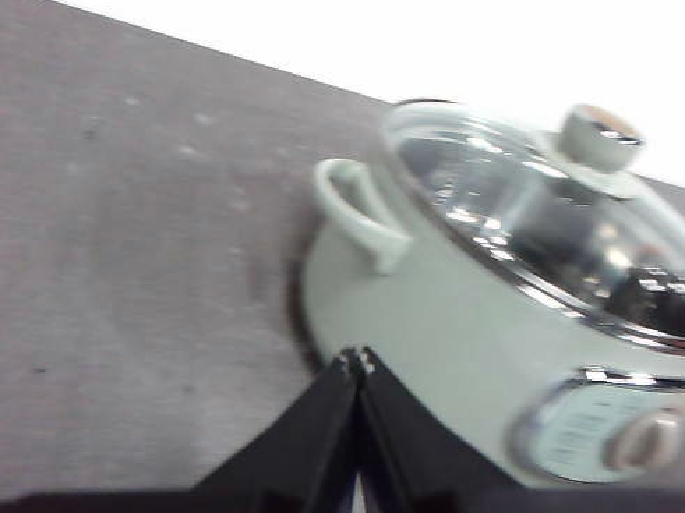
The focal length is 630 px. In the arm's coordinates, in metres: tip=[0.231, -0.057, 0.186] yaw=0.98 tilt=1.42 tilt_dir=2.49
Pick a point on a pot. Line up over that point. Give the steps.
Pot: pixel (514, 325)
Spot straight below the gripper: below the picture
Gap right in the picture ≈ 0.100 m
Gap up in the picture ≈ 0.129 m
Picture right, in the arm's axes = (cos(yaw), sin(yaw)) = (cos(0.98), sin(0.98)) = (0.557, 0.830)
Picture up, in the arm's axes = (-sin(yaw), cos(yaw)) = (-0.830, 0.557)
Move = gap right × picture right + gap up × picture up = 0.100 × (0.557, 0.830) + 0.129 × (-0.830, 0.557) = (-0.051, 0.155) m
New position = tip + move = (0.231, -0.057) + (-0.051, 0.155) = (0.180, 0.098) m
Length of the move = √((-0.051)² + 0.155²) = 0.163 m
Lined up before moving (within 0.02 m)? 0.163 ≥ 0.02, so no
